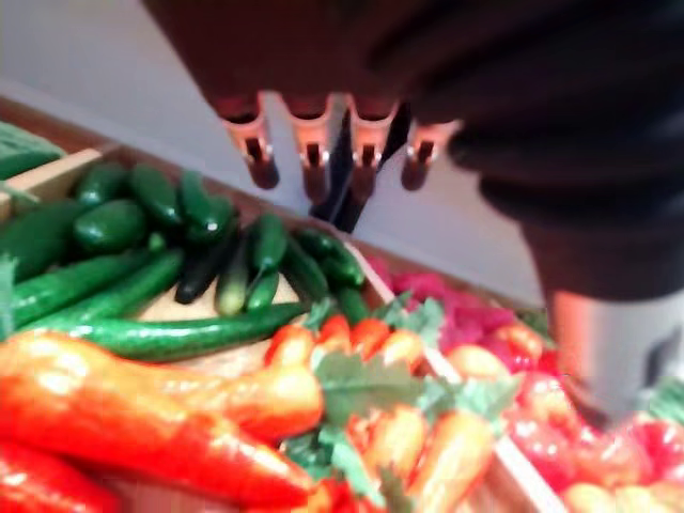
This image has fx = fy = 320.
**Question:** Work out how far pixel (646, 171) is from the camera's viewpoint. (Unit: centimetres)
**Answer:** About 5.5 centimetres.

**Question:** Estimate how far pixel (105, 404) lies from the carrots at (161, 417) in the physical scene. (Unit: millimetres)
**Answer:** Just about 16 millimetres.

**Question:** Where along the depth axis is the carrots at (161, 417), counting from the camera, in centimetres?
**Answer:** Somewhere near 10.2 centimetres.

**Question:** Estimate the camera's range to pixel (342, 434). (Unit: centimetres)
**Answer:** Somewhere near 14.1 centimetres.

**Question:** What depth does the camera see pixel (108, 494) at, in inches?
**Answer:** About 3.9 inches from the camera.

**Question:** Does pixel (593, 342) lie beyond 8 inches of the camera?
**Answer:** No.

